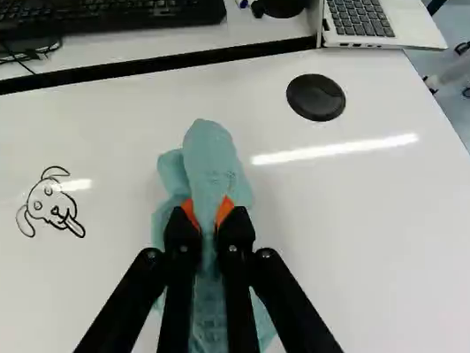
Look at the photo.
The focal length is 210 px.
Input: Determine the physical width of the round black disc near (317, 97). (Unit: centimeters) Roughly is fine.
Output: 9 centimeters
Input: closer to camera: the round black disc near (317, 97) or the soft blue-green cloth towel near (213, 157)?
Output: The soft blue-green cloth towel
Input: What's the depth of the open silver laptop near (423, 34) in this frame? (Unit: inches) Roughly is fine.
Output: 14 inches
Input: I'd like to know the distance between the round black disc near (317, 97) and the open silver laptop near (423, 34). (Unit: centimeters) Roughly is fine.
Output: 24 centimeters
